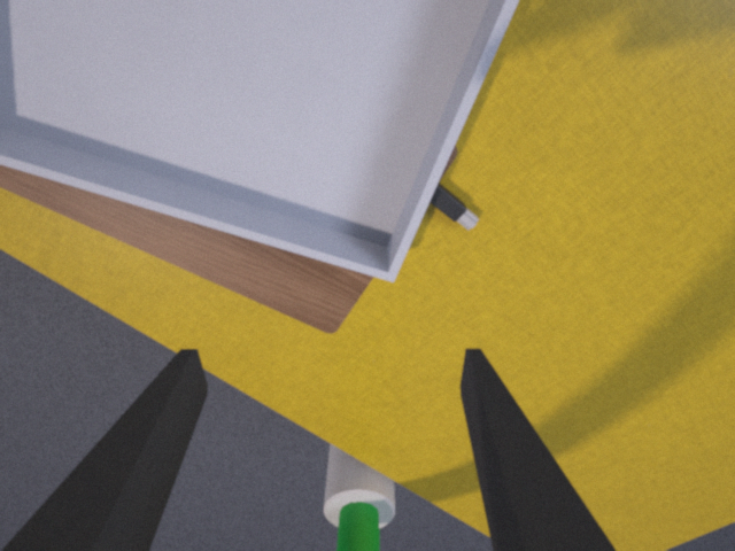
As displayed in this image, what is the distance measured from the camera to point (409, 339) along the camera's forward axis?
440mm

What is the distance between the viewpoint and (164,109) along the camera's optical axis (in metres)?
0.326

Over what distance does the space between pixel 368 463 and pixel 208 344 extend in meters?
0.243

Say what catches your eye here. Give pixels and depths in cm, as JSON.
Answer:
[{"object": "plug", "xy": [453, 207], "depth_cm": 35.0}, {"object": "tray", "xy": [250, 110], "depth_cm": 32.5}]

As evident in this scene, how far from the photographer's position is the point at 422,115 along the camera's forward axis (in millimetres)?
325

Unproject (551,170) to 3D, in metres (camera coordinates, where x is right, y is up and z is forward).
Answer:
(0.144, 0.082, 0.350)

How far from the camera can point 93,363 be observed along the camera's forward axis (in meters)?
1.431

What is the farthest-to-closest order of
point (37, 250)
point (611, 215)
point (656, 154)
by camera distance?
point (37, 250), point (611, 215), point (656, 154)

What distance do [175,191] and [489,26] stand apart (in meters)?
0.246

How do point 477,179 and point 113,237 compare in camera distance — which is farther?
point 113,237

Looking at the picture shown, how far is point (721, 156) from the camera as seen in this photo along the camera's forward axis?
0.342 metres

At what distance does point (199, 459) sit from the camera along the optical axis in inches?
66.05

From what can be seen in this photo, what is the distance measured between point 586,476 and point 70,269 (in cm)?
60.9

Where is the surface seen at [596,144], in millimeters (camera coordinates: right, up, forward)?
(173, 99, 339)

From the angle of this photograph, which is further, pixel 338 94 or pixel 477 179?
pixel 477 179

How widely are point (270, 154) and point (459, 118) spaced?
0.474 feet

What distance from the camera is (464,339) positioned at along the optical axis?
17.29 inches

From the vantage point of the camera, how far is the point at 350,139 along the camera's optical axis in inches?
13.19
